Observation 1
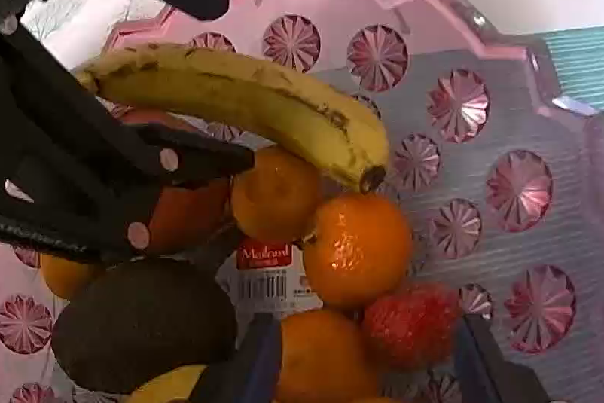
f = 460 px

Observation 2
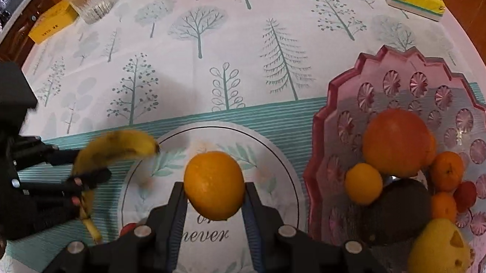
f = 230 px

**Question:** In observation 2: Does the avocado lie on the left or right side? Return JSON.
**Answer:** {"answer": "right"}

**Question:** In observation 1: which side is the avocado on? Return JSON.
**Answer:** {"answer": "left"}

